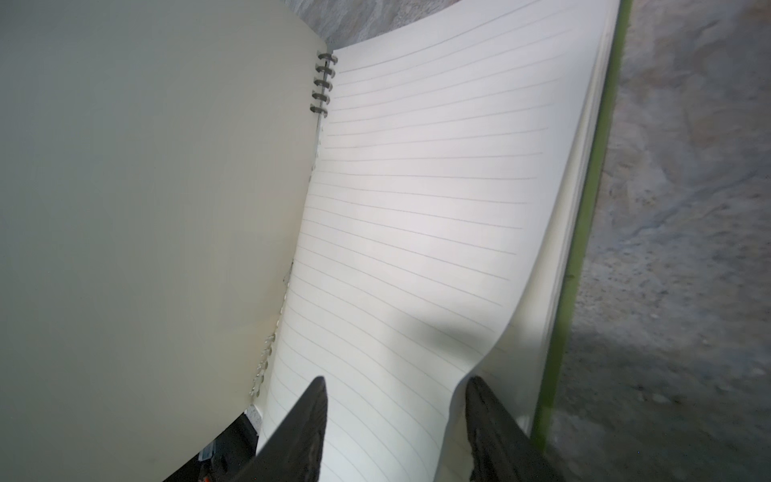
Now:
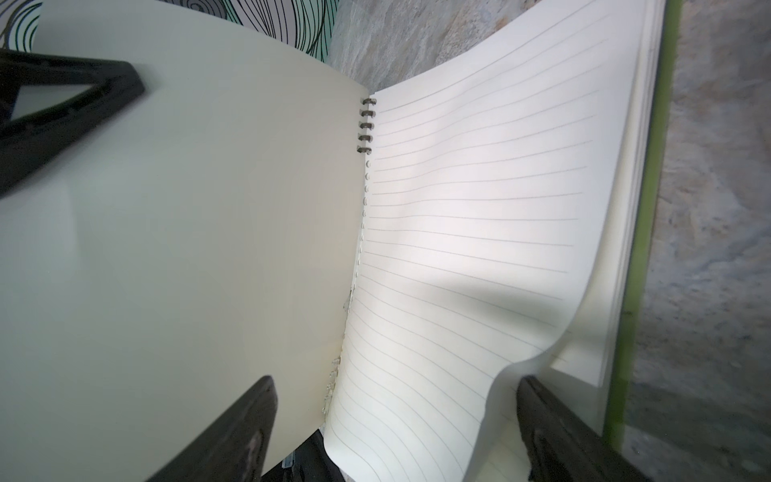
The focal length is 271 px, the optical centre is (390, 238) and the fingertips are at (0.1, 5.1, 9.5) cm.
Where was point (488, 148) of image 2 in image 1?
[449, 125]
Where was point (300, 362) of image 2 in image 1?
[232, 338]
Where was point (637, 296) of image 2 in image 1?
[579, 261]
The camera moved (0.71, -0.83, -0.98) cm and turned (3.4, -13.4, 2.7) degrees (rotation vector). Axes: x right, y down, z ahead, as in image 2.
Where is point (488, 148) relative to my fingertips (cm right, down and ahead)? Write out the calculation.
Match in image 1: (449, 125)
Lens distortion: small, but non-square pixels can throw off triangulation
Depth ≈ 13.8 cm
Right of the camera ≈ 4.9 cm
Down from the camera ≈ -4.3 cm
Offset = (right, down, depth) − fingertips = (4.9, -4.3, 13.8) − (0.1, 5.1, 9.5) = (4.8, -9.4, 4.3) cm
Between the fingers? no
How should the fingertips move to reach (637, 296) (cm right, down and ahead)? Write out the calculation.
Match in image 1: (579, 261)
Lens distortion: small
Corrected for the turn = (579, 261) rotated by (-3.4, 13.4, -2.7) degrees = (698, 272)
Disparity in x = 698 − 637 = 61 px
Pixels from centre = 698 − 390 = 308 px
Depth = (focal length × move right − pixels from centre × move ahead) / disparity = (271 × 0.71 − 308 × (-0.98)) / 61 = (192.41 − (-301.84)) / 61 = 494.25 / 61 = 8.1 cm
Right of the camera = (x − centre x) × depth / focal length = (637 − 390) × 8.1 / 271 = 7.4 cm
Down from the camera = (y − centre y) × depth / focal length = (296 − 238) × 8.1 / 271 = 1.7 cm
Offset = (right, down, depth) − fingertips = (7.4, 1.7, 8.1) − (0.1, 5.1, 9.5) = (7.3, -3.4, -1.4) cm
Between the fingers? no
